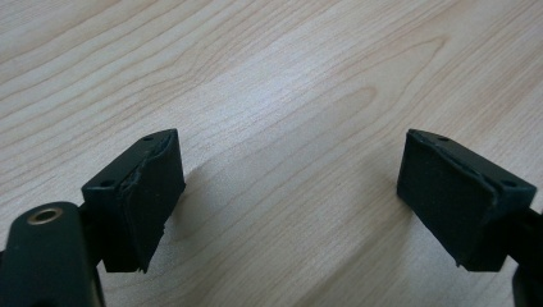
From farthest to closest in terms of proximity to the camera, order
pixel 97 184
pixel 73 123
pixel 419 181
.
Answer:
pixel 73 123 > pixel 419 181 > pixel 97 184

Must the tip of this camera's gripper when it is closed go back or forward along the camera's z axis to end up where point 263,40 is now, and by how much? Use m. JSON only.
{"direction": "forward", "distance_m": 0.019}

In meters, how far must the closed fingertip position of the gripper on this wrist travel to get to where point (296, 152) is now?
0.004

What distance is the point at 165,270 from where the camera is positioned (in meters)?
0.092

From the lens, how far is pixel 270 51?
0.421ft

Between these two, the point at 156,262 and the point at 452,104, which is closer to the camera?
the point at 156,262

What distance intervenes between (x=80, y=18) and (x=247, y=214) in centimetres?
12.9

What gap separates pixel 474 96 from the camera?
0.119 m

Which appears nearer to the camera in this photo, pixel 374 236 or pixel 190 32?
pixel 374 236

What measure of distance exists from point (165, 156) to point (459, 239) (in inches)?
3.21

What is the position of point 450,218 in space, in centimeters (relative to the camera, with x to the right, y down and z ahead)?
(4.7, 1.7, 7.2)

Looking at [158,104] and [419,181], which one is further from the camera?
[158,104]

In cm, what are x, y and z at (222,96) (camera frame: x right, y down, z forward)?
(-2.1, -2.4, 11.8)

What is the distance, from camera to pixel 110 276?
9.0cm

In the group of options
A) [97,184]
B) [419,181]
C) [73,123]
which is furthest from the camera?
[73,123]

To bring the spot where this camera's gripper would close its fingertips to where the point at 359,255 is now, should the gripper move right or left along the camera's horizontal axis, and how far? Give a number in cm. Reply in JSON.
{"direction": "right", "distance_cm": 2.0}

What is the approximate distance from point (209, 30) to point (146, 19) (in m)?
0.032

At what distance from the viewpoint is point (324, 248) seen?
0.313 feet

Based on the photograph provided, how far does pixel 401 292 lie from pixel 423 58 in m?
0.101

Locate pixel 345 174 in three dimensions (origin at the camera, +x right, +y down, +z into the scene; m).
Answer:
(0.028, 0.008, 0.106)

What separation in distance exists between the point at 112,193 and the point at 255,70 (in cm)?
8.3

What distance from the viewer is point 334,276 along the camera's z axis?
92 millimetres

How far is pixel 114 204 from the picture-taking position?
0.199ft

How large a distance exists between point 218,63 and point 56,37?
79 mm

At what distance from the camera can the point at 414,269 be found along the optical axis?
0.304 ft

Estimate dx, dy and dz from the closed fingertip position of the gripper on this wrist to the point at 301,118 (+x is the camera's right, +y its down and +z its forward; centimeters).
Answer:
(0.2, -1.7, 0.3)

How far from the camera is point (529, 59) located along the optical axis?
0.417 ft
